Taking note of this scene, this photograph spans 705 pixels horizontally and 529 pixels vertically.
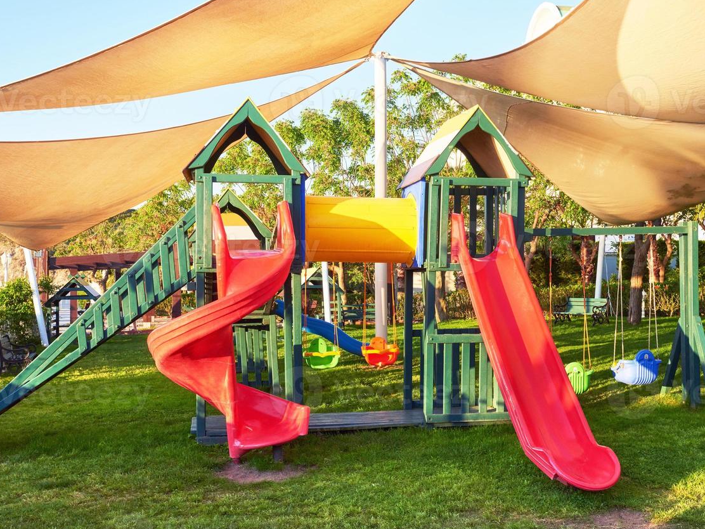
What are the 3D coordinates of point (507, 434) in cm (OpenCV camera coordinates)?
(153, 168, 680)

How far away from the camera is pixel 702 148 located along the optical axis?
7.74 m

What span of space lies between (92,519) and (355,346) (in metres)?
8.31

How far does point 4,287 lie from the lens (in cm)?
1606

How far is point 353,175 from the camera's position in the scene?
70.4ft

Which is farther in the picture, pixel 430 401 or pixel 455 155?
pixel 455 155

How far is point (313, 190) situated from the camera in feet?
70.1

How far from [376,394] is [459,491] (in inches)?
169

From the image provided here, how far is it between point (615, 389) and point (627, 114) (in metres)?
3.84

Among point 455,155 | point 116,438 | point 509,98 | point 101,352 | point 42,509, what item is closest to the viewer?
point 42,509

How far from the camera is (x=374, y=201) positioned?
7.59 m

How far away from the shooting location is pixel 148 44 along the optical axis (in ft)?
21.1

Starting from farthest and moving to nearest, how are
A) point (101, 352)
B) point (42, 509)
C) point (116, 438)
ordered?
point (101, 352) > point (116, 438) > point (42, 509)

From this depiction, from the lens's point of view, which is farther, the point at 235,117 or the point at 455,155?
the point at 455,155

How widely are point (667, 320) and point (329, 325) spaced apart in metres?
10.00

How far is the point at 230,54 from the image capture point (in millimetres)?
7327

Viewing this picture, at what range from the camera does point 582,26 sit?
19.3ft

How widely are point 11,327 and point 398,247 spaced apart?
10933 mm

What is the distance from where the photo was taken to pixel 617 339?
1470 centimetres

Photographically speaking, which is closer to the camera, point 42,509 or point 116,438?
point 42,509

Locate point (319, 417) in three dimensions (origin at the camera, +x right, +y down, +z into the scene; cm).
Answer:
(-36, 163, 732)

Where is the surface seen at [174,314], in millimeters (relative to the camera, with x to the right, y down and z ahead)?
(-4590, 1280, 17535)

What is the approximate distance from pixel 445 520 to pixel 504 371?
1.54 m
